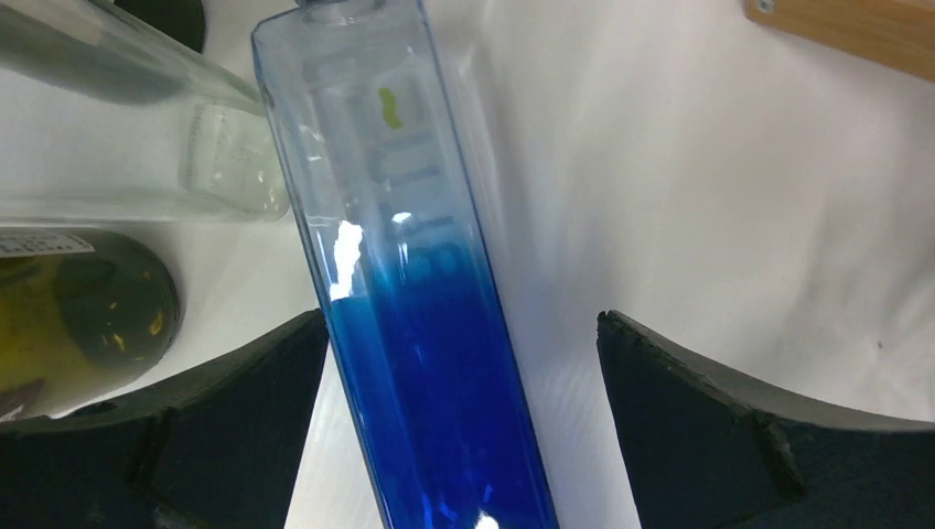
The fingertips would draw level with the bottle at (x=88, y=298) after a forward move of 17 millimeters.
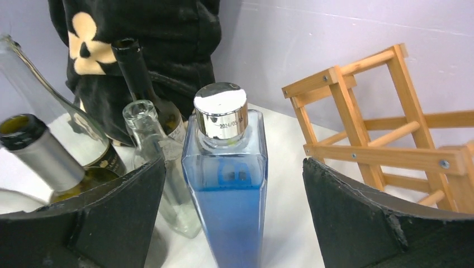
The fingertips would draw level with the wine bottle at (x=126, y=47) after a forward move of 151 millimeters.
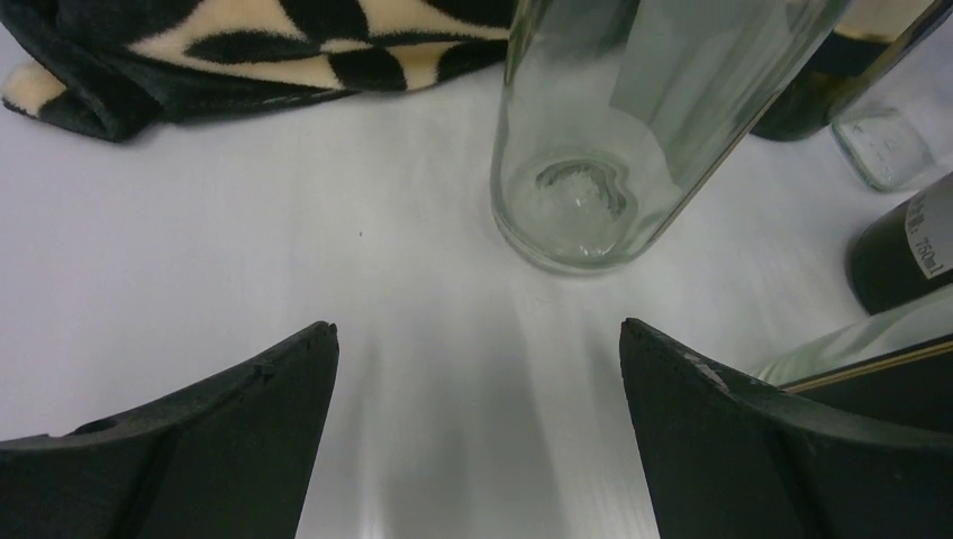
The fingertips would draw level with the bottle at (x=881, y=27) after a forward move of 119 millimeters.
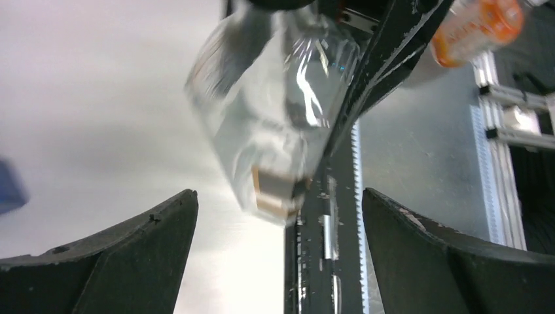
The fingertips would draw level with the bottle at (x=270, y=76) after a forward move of 13 millimeters.
